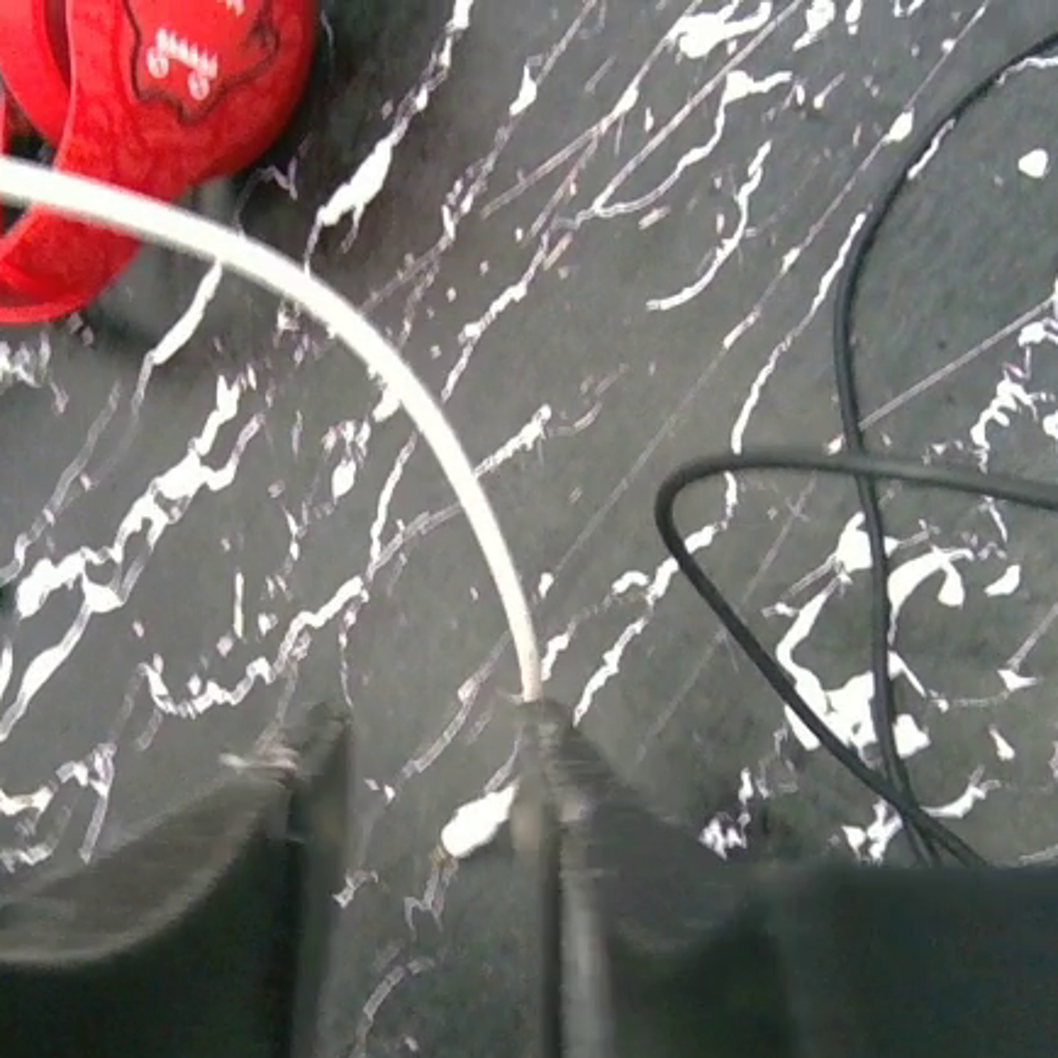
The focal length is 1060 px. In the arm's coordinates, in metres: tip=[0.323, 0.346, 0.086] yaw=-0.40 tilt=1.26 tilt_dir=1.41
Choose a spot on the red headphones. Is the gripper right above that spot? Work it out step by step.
Red headphones: at (132, 91)
Spot straight below the gripper: (647, 776)
Offset right in the image ≈ -0.100 m
Offset up in the image ≈ 0.172 m
Image right, in the arm's axes = (cos(yaw), sin(yaw)) = (cos(-0.40), sin(-0.40)) = (0.921, -0.389)
Image up, in the arm's axes = (-sin(yaw), cos(yaw)) = (0.389, 0.921)
Move = offset right × image right + offset up × image up = -0.100 × (0.921, -0.389) + 0.172 × (0.389, 0.921) = (-0.025, 0.197) m
Target = tip + move = (0.323, 0.346) + (-0.025, 0.197) = (0.298, 0.543) m
Length of the move = √((-0.025)² + 0.197²) = 0.199 m
Lined up (within 0.02 m)? 0.199 ≥ 0.02, so no
